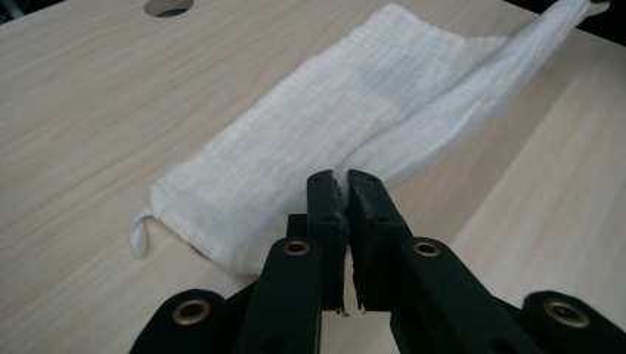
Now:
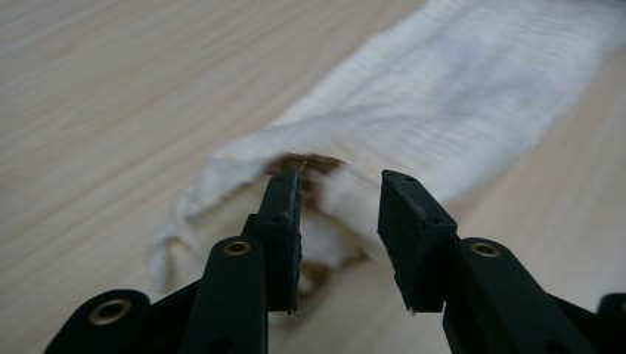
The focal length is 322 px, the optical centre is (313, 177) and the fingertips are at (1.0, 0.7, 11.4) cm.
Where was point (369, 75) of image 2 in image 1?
[304, 90]
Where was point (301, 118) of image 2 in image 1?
[250, 125]
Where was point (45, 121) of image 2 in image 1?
[37, 134]
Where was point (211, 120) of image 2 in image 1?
[176, 128]
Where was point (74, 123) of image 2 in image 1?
[62, 134]
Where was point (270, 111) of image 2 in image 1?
[223, 120]
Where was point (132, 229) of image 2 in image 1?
[115, 212]
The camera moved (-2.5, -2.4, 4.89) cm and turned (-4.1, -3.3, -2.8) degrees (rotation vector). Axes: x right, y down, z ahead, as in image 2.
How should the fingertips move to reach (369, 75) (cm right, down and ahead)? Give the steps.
Match in image 1: (304, 90)
Lens distortion: small
Without the rotation = (304, 90) rotated by (4.1, 3.3, 2.8) degrees = (327, 65)
Shift in x = 327 − 369 = -42 px
Pixels from centre = 327 − 313 = 14 px
Depth = (focal length × move right − pixels from centre × move ahead) ÷ shift = (322 × (-2.5) − 14 × 4.89) ÷ (-42) = (-805 − 68.46) ÷ (-42) = -873.46 ÷ (-42) = 20.8 cm
Right of the camera = (x − centre x) × depth ÷ focal length = (369 − 313) × 20.8 ÷ 322 = 3.6 cm
Down from the camera = (y − centre y) × depth ÷ focal length = (75 − 177) × 20.8 ÷ 322 = -6.6 cm
From the fingertips = (right, down, depth) − fingertips = (3.6, -6.6, 20.8) − (1.0, 0.7, 11.4) = (2.6, -7.3, 9.4) cm
Would the fingertips close on that exact spot? no
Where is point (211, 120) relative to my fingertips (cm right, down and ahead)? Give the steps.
Match in image 1: (176, 128)
Lens distortion: small
Without the rotation = (176, 128) rotated by (4.1, 3.3, 2.8) degrees = (199, 99)
Shift in y = 99 − 120 = -21 px
Pixels from centre = 99 − 177 = -78 px
Depth = (focal length × move down − pixels from centre × move ahead) ÷ shift = (322 × (-2.4) − (-78) × 4.89) ÷ (-21) = (-772.8 − (-381.42)) ÷ (-21) = -391.38 ÷ (-21) = 18.6 cm
Right of the camera = (x − centre x) × depth ÷ focal length = (211 − 313) × 18.6 ÷ 322 = -5.9 cm
Down from the camera = (y − centre y) × depth ÷ focal length = (120 − 177) × 18.6 ÷ 322 = -3.3 cm
From the fingertips = (right, down, depth) − fingertips = (-5.9, -3.3, 18.6) − (1.0, 0.7, 11.4) = (-6.9, -4.0, 7.2) cm
Would the fingertips close on that exact spot? no
